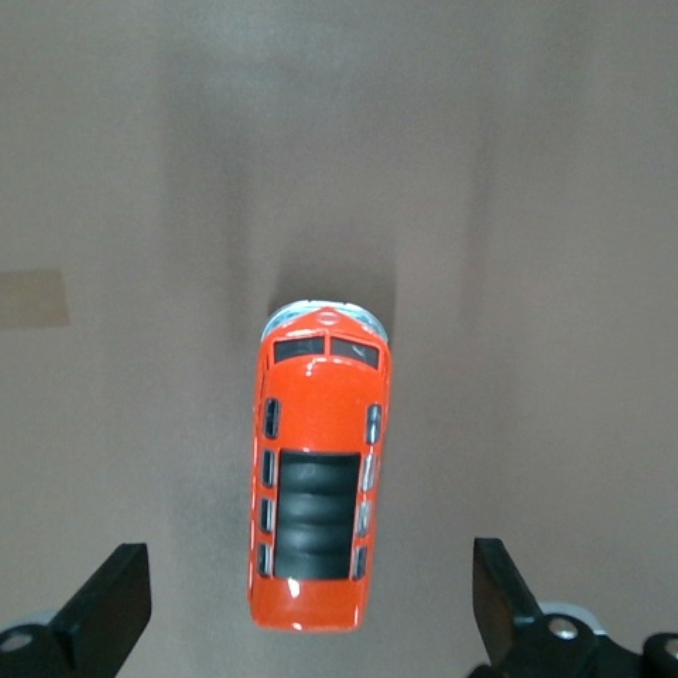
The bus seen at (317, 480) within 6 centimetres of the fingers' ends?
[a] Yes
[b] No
a
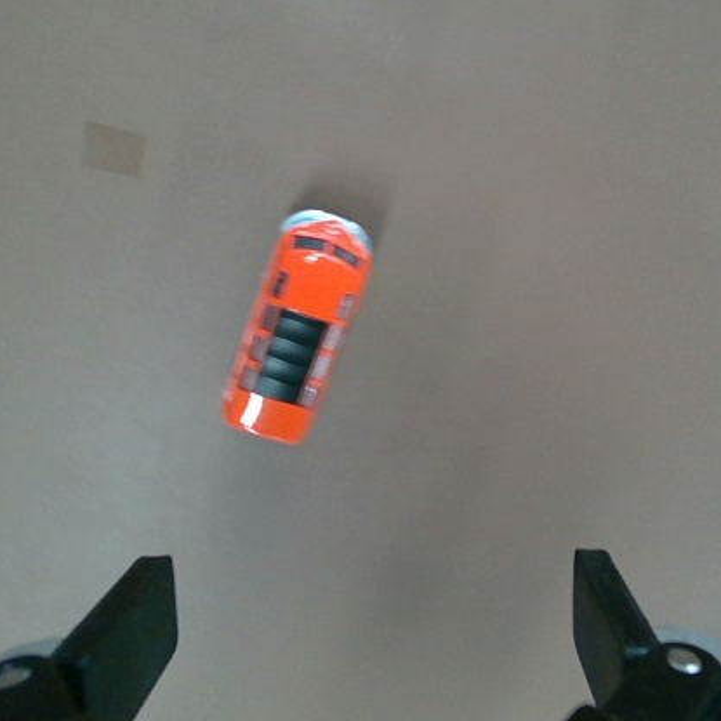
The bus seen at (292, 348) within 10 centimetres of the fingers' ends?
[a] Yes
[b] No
b
